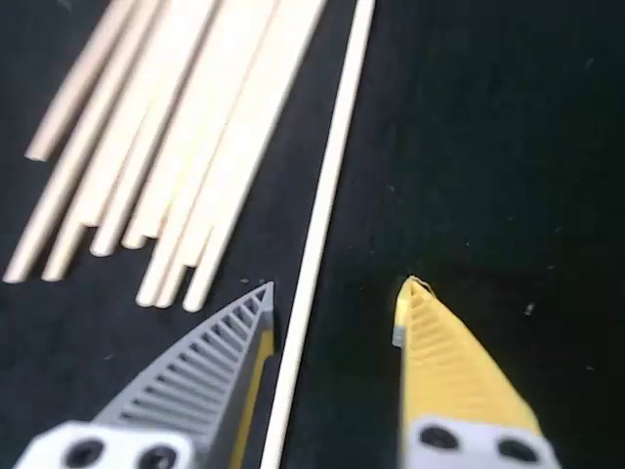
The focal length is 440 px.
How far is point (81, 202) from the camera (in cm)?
16.2
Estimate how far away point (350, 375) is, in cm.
14.4
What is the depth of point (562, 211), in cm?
14.2
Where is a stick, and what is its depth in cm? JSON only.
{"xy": [271, 75], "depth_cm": 15.9}
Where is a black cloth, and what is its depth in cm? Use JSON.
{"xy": [480, 188], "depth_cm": 14.6}
